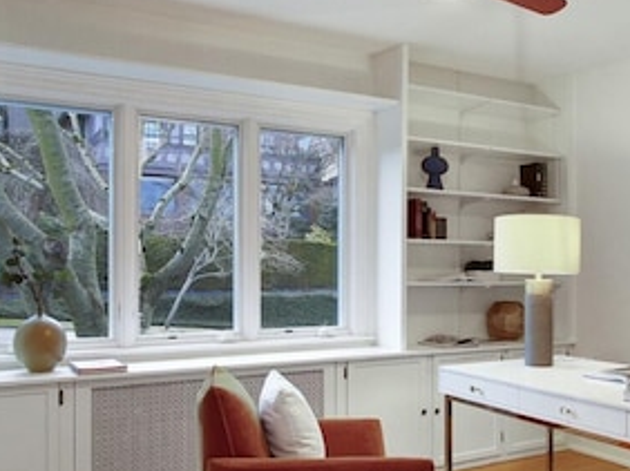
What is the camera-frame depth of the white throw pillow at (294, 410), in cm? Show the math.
Edges: (272, 369), (302, 459)
Physical span across the line of sight ≈ 32.7 cm
Span in the image = √((302 − 272)² + (459 − 369)²) = 95 px
Focal length ≈ 710 px
Depth = focal length × physical span ÷ span in the image = 710 × 32.7 ÷ 95 = 244.4 cm
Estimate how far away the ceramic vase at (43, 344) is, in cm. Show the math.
Edges: (39, 314), (39, 373)
Physical span across the line of sight ≈ 27.0 cm
Span in the image = 373 − 314 = 59 px
Depth = focal length × physical span ÷ span in the image = 710 × 27.0 ÷ 59 = 324.9 cm
